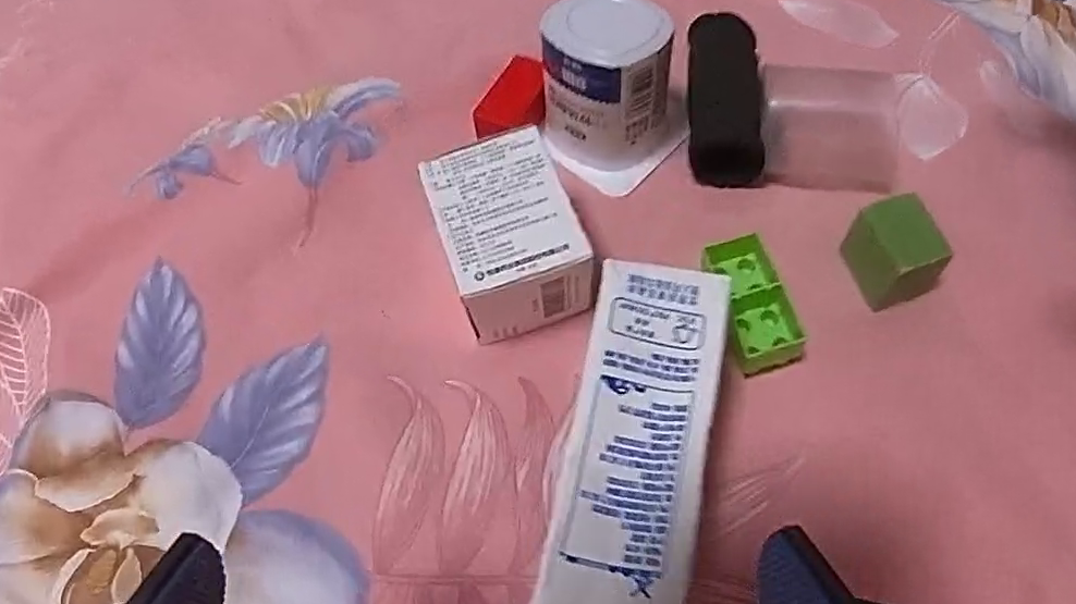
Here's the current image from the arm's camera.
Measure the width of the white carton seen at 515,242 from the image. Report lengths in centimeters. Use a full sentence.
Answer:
The white carton seen at 515,242 is approximately 4.2 cm in width.
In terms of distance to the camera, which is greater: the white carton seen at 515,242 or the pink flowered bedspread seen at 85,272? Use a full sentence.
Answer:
Of the white carton seen at 515,242 and the pink flowered bedspread seen at 85,272, the more remote from the camera is the pink flowered bedspread.
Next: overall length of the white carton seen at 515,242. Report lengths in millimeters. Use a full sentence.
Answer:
The overall length of the white carton seen at 515,242 works out to 66 mm.
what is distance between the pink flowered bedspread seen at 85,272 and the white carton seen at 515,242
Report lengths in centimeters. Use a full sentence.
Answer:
As the crow flies, the pink flowered bedspread seen at 85,272 to the white carton seen at 515,242 is 20.6 cm.
